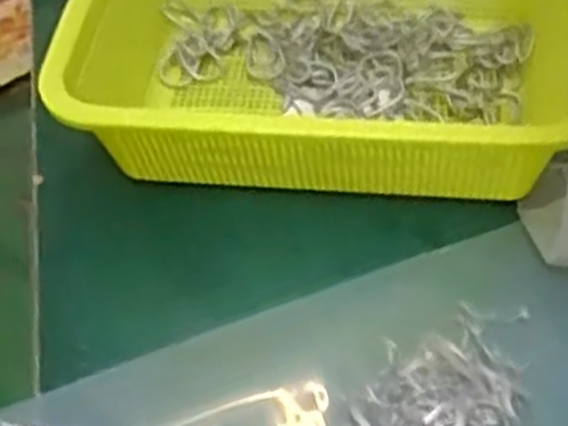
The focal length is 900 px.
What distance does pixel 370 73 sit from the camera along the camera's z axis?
513 millimetres

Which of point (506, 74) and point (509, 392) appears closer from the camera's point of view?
point (509, 392)

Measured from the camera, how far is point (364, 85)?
510 mm

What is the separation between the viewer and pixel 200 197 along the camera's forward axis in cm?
48.8

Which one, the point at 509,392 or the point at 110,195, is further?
the point at 110,195

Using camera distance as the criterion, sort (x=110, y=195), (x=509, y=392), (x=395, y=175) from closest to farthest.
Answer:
(x=509, y=392) < (x=395, y=175) < (x=110, y=195)

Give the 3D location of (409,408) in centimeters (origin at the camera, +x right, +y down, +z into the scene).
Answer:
(5.3, 8.3, 37.5)

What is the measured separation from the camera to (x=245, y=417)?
38.9cm

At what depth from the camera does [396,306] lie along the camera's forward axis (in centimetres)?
41.5

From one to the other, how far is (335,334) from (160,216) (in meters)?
0.134

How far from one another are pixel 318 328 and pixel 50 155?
18.3cm

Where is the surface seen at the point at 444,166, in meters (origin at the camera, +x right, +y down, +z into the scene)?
(0.075, -0.022, 0.423)

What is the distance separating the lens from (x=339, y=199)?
0.471 m

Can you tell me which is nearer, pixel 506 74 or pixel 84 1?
pixel 84 1

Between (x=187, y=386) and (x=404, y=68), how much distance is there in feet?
0.749

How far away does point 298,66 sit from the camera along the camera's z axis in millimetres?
521

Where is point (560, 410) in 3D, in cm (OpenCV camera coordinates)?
(12.2, 8.7, 38.8)

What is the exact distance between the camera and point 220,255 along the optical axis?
0.483 m

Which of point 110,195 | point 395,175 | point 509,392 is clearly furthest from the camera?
point 110,195

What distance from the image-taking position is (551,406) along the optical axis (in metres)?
0.389

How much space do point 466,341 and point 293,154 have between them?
0.119 meters

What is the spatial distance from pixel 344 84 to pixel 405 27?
0.175 feet

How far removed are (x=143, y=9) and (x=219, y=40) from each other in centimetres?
4.8
